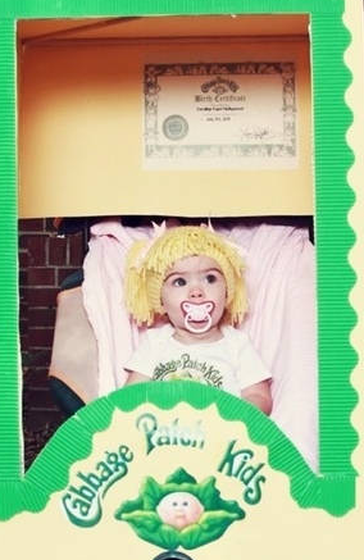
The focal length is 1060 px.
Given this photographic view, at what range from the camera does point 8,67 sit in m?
2.49

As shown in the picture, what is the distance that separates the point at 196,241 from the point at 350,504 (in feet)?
3.07

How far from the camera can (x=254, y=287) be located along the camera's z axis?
3137 mm

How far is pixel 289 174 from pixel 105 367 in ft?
2.52

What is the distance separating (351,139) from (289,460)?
29.3 inches

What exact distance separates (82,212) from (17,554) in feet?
3.47

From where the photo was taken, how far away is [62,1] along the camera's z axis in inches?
98.3

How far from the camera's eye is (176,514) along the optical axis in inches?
93.4

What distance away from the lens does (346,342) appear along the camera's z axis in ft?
7.92

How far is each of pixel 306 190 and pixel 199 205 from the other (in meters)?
0.32

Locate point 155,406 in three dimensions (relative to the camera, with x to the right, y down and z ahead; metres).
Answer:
(-0.06, 0.29, 2.40)

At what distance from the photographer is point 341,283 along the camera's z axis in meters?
2.41

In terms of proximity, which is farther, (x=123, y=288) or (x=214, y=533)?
(x=123, y=288)

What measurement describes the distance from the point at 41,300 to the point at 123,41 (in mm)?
2319

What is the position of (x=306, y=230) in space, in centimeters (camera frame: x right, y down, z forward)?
(37, -15, 315)

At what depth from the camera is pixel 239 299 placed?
10.0 feet

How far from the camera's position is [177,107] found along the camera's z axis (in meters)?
3.08

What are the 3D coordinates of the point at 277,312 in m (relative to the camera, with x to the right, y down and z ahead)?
(0.28, 0.09, 3.08)

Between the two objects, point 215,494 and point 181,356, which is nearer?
point 215,494

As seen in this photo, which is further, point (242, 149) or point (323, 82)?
point (242, 149)

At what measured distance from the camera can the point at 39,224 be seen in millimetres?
5160
